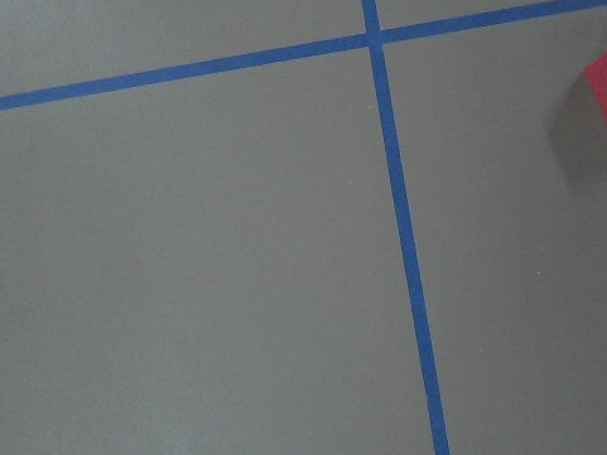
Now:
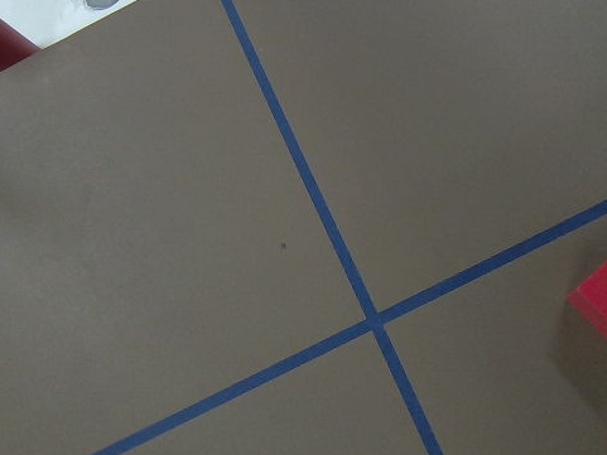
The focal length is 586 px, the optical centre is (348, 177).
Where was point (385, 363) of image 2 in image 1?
[373, 83]
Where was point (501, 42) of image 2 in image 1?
out of view
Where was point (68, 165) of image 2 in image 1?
out of view
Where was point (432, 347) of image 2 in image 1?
[427, 80]
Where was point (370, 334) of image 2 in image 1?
[365, 50]
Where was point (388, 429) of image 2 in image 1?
[356, 147]
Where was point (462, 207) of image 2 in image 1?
out of view
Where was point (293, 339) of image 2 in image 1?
[280, 32]
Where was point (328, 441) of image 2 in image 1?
[291, 143]
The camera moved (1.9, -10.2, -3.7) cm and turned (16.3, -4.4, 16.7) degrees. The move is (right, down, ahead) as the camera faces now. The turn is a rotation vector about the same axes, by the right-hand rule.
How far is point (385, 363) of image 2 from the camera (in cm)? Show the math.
In image 1: (373, 83)
Lens distortion: small
With the camera's turn undone = (373, 83) rotated by (-16.3, 4.4, -16.7) degrees = (414, 239)
Parallax in y = 239 - 363 = -124 px
Pixels from centre = 239 - 177 = 62 px
Depth = (focal length * move down - pixels from centre * move ahead) / parallax = (586 * (-10.2) - 62 * (-3.7)) / (-124) = (-5977.2 - (-229.4)) / (-124) = -5747.8 / (-124) = 46.4 cm
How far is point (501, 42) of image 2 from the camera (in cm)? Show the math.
In image 1: out of view, so can't triangulate
Depth by eye: about 52.4 cm
